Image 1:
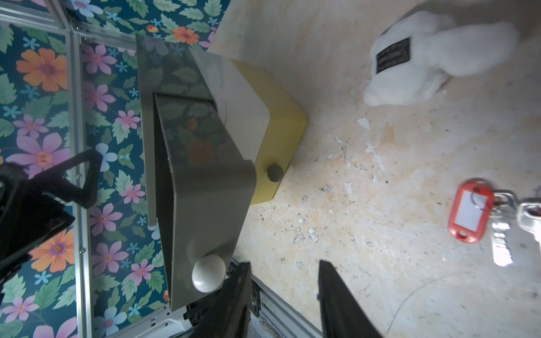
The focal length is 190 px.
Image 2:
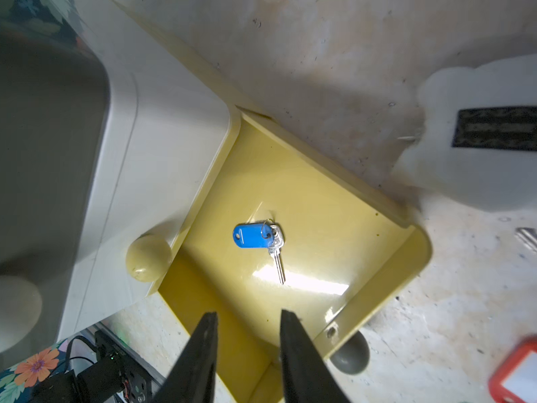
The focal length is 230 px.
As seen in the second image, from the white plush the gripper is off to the left.
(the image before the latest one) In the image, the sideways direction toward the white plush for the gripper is right.
